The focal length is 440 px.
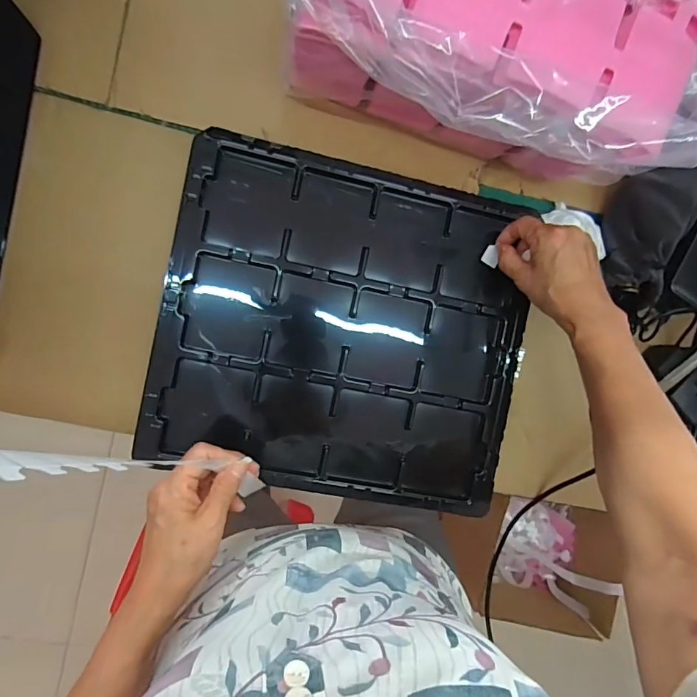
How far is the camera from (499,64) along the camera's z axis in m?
0.33

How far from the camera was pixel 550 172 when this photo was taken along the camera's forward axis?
457 millimetres

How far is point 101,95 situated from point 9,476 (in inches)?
16.31

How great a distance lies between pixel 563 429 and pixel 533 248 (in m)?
0.22

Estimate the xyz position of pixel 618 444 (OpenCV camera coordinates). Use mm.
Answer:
(223, 79, 360)

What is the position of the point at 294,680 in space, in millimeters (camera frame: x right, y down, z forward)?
(-27, 163, 215)

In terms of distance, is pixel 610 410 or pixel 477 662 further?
pixel 610 410

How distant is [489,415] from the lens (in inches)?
18.62

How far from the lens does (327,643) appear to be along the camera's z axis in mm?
242

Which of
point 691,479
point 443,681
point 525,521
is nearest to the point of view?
point 443,681

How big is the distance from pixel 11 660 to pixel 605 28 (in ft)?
8.71

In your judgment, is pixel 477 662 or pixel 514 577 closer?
pixel 477 662

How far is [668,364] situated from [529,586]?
0.67m

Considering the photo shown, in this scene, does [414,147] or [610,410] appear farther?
[414,147]

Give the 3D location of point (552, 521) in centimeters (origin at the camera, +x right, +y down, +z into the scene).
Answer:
(45.8, 38.8, 97.8)

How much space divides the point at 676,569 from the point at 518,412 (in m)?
0.23

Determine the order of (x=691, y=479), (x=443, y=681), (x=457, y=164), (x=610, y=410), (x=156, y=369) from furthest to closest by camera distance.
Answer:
(x=457, y=164)
(x=156, y=369)
(x=610, y=410)
(x=691, y=479)
(x=443, y=681)

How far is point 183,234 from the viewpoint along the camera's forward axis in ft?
1.40

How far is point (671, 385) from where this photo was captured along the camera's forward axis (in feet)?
1.51

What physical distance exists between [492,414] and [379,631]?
0.28 m

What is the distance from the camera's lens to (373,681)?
21.3cm

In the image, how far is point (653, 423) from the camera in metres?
0.34

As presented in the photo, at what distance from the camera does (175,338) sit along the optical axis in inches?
16.79
